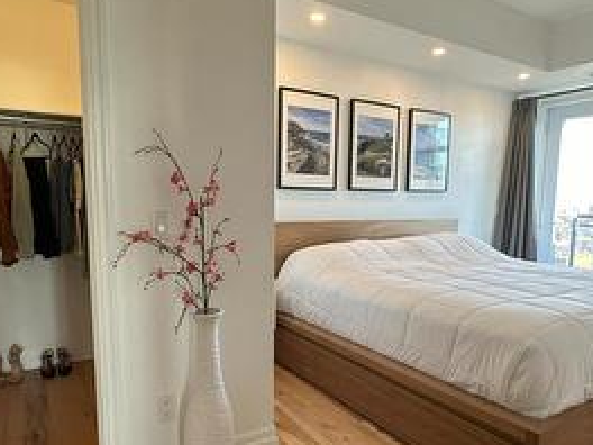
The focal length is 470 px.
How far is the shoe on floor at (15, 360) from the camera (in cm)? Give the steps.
Endpoints: (15, 343), (17, 382)
True span ≈ 25.0 cm
Span in pixels = √((17 - 15)² + (382 - 343)²) = 39 px
Distance = focal length · true span / span in pixels = 470 · 25.0 / 39 = 301.3 cm
